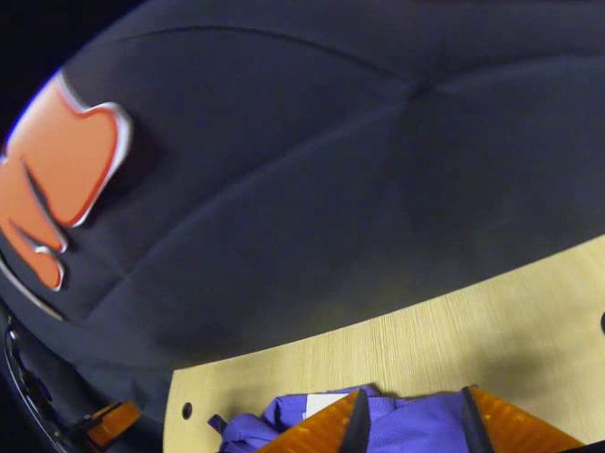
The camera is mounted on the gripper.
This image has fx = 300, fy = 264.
- lens-to-spot at pixel [373, 105] distance: 0.159 metres
- the spot at pixel [379, 187] depth (from camera): 0.210 metres
- measured distance the spot at pixel [205, 438] to the spot at pixel [373, 105]: 0.668 metres
- direct distance the spot at pixel [436, 314]–the spot at pixel [531, 386]: 0.173 metres
- depth to the spot at pixel [205, 438]: 0.427 metres
- depth to the spot at pixel [436, 314]: 0.344 metres
- nearer to lens (the spot at pixel [537, 403] / the spot at pixel [187, 416]): the spot at pixel [537, 403]
